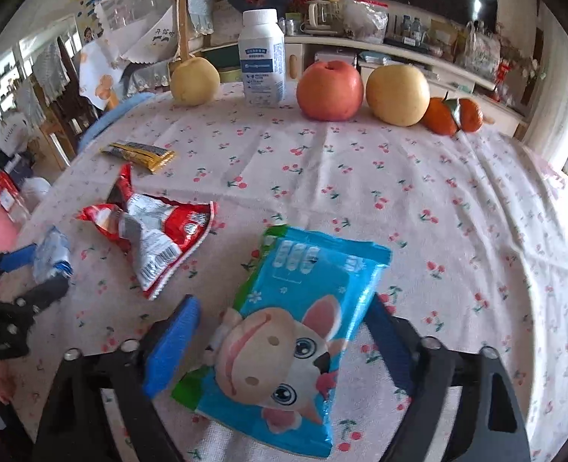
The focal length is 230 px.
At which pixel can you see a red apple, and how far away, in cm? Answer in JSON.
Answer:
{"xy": [330, 91], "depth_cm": 20.1}

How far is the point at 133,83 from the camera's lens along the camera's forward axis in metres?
0.996

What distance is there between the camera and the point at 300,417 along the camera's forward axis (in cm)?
6.6

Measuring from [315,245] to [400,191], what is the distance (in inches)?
4.15

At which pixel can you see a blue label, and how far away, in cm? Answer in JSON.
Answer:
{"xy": [262, 59], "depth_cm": 21.5}

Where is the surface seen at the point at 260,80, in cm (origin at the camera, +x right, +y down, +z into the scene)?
(-2.8, -18.3, 23.9)

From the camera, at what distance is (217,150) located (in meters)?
0.214

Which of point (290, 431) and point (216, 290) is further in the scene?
point (216, 290)

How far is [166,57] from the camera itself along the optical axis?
932 millimetres

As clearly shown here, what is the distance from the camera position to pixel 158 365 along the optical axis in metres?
0.065

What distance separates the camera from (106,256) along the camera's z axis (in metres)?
0.145

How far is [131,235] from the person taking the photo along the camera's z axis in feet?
0.433

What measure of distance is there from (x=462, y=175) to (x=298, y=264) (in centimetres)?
20.4

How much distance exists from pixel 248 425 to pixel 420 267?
0.130 metres

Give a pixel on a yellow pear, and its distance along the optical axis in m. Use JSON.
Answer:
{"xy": [194, 84], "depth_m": 0.264}

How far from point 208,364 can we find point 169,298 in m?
0.058

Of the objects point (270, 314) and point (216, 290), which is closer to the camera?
point (270, 314)

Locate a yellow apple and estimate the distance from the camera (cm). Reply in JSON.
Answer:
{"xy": [398, 94], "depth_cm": 19.9}

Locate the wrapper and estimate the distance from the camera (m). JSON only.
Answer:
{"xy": [293, 336], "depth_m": 0.086}

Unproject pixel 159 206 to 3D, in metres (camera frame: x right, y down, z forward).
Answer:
(-0.089, -0.018, 0.149)

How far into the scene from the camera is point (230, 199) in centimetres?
17.1

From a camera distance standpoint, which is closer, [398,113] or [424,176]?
[424,176]
